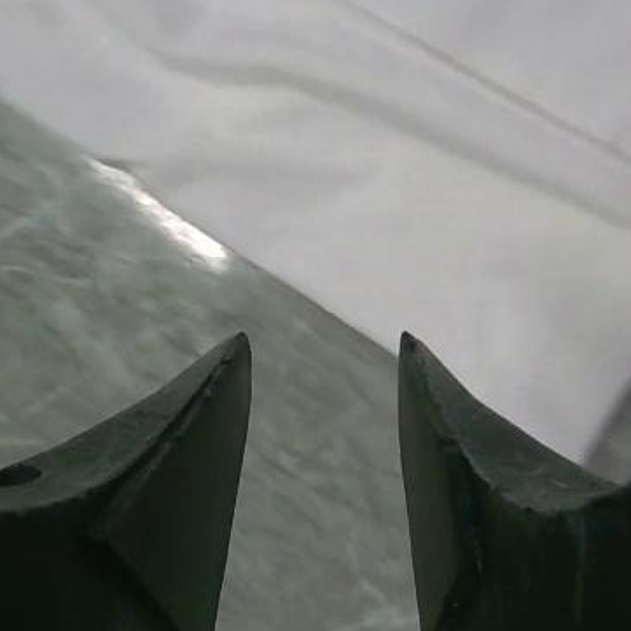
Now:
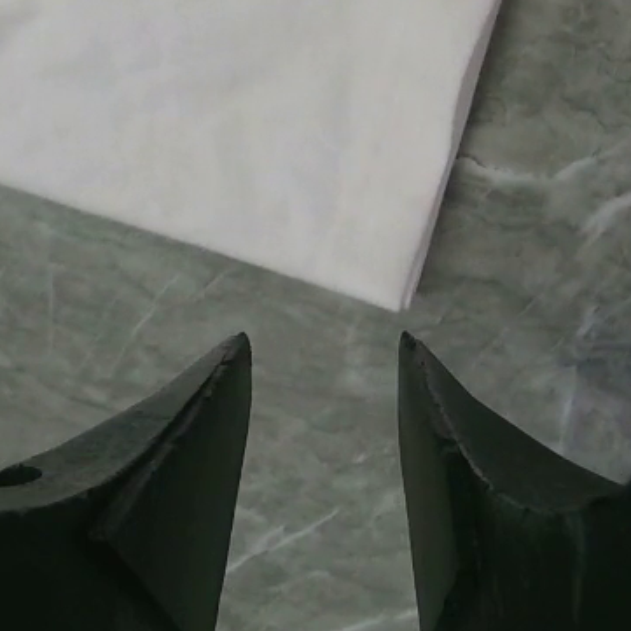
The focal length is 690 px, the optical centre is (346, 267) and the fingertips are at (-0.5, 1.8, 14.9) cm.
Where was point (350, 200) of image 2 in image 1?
[557, 376]
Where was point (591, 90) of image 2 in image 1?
out of view
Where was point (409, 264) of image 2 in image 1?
[592, 434]
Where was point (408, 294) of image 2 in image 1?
[586, 455]
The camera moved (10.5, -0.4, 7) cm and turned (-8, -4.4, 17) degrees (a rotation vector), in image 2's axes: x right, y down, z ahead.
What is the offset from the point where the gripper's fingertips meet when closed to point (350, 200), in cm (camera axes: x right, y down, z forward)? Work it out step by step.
Same point in image 1: (557, 376)
Lens distortion: small
With the camera's turn undone = (557, 376) rotated by (8, 4.4, -17) degrees = (623, 206)
Shift in x = 623 − 350 = 273 px
Pixels from centre = 623 − 346 = 277 px
Depth = (focal length × move right − pixels from centre × move ahead) ÷ shift = (690 × 10.5 − 277 × 7) ÷ 273 = (7245 − 1939) ÷ 273 = 5306 ÷ 273 = 19.4 cm
Right of the camera = (x − centre x) × depth ÷ focal length = (350 − 346) × 19.4 ÷ 690 = 0.1 cm
Down from the camera = (y − centre y) × depth ÷ focal length = (200 − 267) × 19.4 ÷ 690 = -1.9 cm
From the fingertips = (right, down, depth) − fingertips = (0.1, -1.9, 19.4) − (-0.5, 1.8, 14.9) = (0.6, -3.7, 4.5) cm
Between the fingers? no
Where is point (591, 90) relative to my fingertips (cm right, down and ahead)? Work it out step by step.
Same point in image 1: out of view, so can't triangulate
Estimated depth ≈ 17.9 cm
Right of the camera = (x − centre x) × depth ÷ focal length = (591 − 346) × 17.9 ÷ 690 = 6.4 cm
Down from the camera = (y − centre y) × depth ÷ focal length = (90 − 267) × 17.9 ÷ 690 = -4.6 cm
From the fingertips = (right, down, depth) − fingertips = (6.4, -4.6, 17.9) − (-0.5, 1.8, 14.9) = (6.9, -6.4, 3.0) cm
Between the fingers? no
